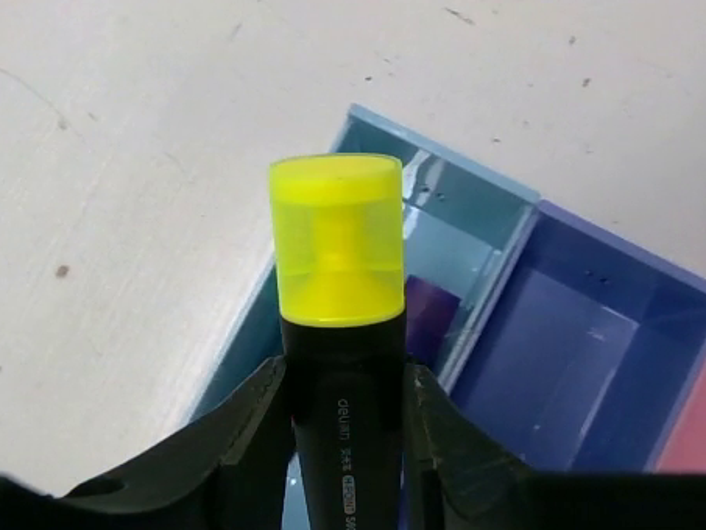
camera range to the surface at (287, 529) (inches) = 10.4
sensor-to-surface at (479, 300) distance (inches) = 8.2
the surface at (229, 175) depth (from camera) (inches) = 11.8
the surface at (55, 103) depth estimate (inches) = 12.3
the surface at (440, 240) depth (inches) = 11.1
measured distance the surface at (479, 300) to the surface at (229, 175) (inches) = 5.8
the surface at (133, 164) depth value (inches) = 11.9
